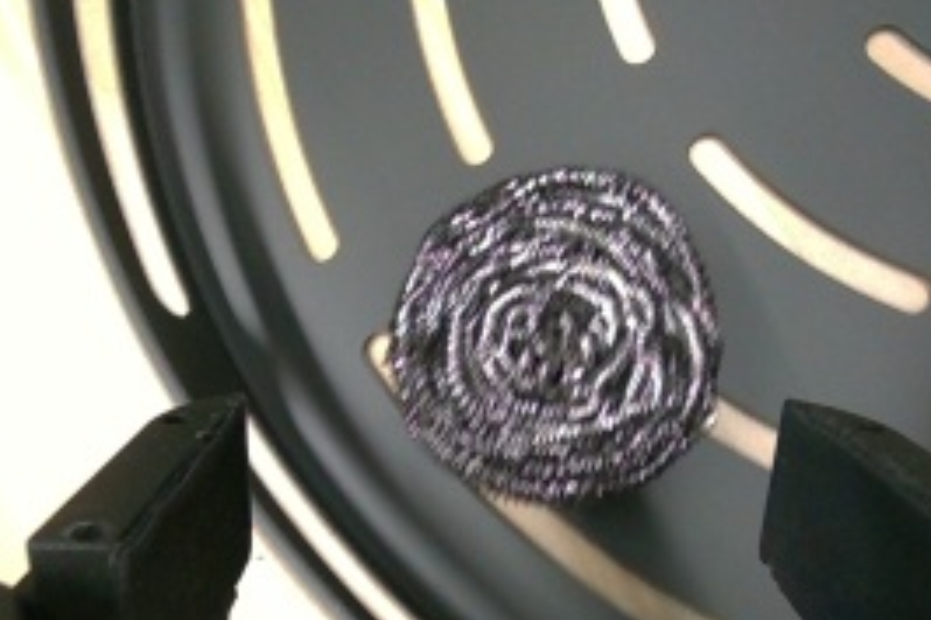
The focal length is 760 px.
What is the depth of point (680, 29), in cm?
16.3
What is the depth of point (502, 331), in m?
0.133
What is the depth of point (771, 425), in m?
0.156
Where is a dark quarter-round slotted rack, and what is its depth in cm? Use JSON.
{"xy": [348, 92], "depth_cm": 17.4}
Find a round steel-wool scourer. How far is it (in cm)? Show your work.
Position in the image: (575, 288)
Edges: (517, 180), (587, 495)
Size in pixels = sqrt((587 - 517)^2 + (495 - 180)^2) = 323 px
Physical size ≈ 5.7 cm
Distance = focal length * physical size / size in pixels = 760 * 5.7 / 323 = 13.4 cm
